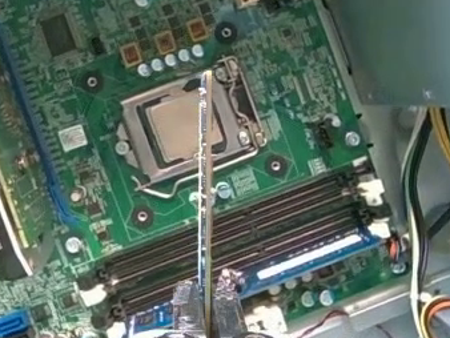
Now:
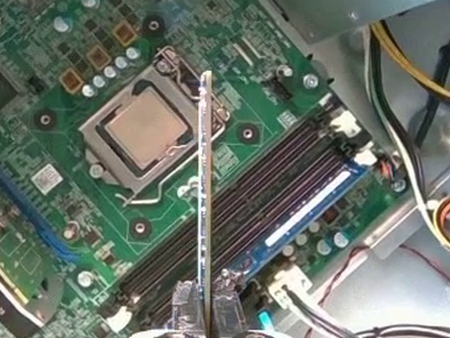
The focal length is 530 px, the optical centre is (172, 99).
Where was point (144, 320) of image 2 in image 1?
[116, 304]
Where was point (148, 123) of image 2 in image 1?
[188, 121]
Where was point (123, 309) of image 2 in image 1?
[99, 286]
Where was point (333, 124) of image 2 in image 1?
[360, 187]
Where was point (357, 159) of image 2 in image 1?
[371, 228]
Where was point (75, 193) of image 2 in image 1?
[94, 161]
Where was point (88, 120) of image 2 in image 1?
[132, 97]
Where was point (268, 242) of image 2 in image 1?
[260, 275]
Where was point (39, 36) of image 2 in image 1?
[116, 2]
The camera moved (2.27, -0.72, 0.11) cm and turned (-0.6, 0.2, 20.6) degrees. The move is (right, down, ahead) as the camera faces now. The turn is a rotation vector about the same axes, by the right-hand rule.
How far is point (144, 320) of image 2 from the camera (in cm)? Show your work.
Same point in image 1: (116, 304)
Lens distortion: small
With the camera's turn undone = (116, 304) rotated by (0.6, -0.2, -20.6) degrees = (189, 305)
Disparity in x = 189 - 144 = 45 px
Pixels from centre = 189 - 172 = 17 px
Depth = (focal length * move right - pixels from centre * move ahead) / disparity = (530 * 2.27 - 17 * 0.11) / 45 = (1203.1 - 1.87) / 45 = 1201.23 / 45 = 26.7 cm
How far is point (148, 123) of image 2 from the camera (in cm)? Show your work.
Same point in image 1: (188, 121)
Lens distortion: small
With the camera's turn undone = (188, 121) rotated by (0.6, -0.2, -20.6) degrees = (192, 109)
Disparity in x = 192 - 148 = 44 px
Pixels from centre = 192 - 172 = 20 px
Depth = (focal length * move right - pixels from centre * move ahead) / disparity = (530 * 2.27 - 20 * 0.11) / 44 = (1203.1 - 2.2) / 44 = 1200.9 / 44 = 27.3 cm
